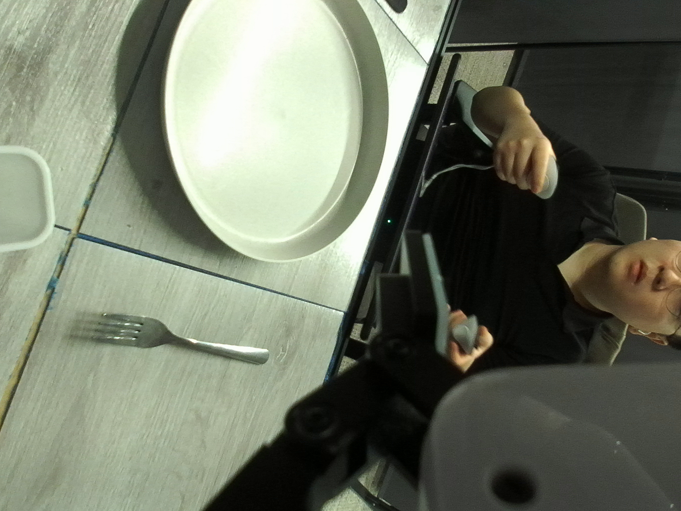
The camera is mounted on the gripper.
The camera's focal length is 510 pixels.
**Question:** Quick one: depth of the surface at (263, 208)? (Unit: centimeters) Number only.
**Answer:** 45.9

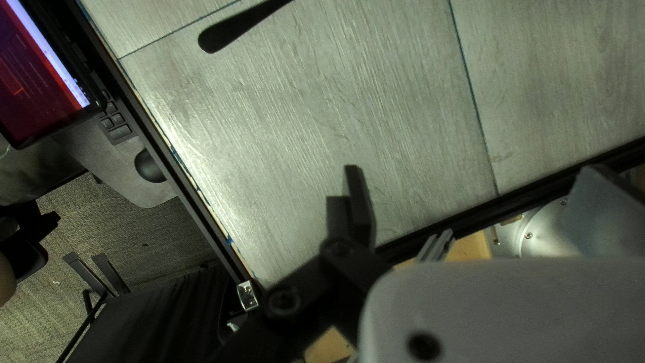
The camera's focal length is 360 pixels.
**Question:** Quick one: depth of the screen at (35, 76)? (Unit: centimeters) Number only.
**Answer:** 35.0

